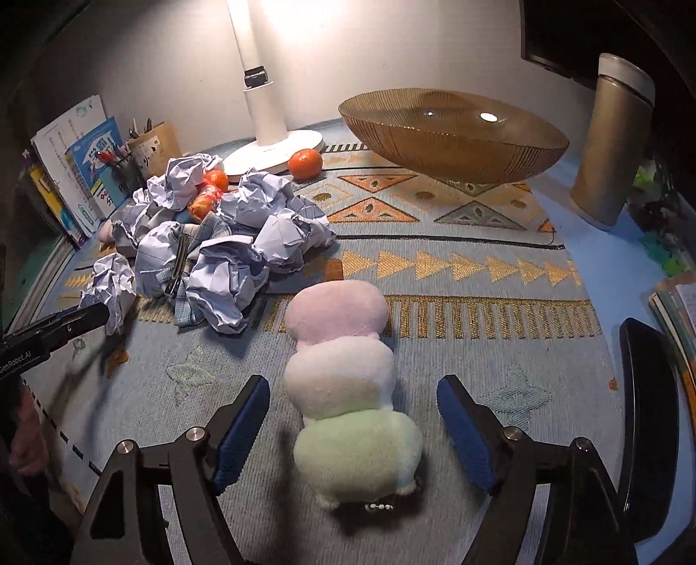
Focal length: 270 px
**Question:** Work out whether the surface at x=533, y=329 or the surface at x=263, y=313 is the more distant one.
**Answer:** the surface at x=263, y=313

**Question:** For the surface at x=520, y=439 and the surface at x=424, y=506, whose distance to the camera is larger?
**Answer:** the surface at x=424, y=506

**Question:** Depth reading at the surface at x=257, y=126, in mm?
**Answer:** 318 mm

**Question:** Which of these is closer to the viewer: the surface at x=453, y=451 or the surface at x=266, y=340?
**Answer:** the surface at x=453, y=451

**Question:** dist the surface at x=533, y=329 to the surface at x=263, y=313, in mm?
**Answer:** 179 mm

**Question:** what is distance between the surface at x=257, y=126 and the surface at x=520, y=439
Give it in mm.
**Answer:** 448 mm

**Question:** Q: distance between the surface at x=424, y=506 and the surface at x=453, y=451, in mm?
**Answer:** 31 mm

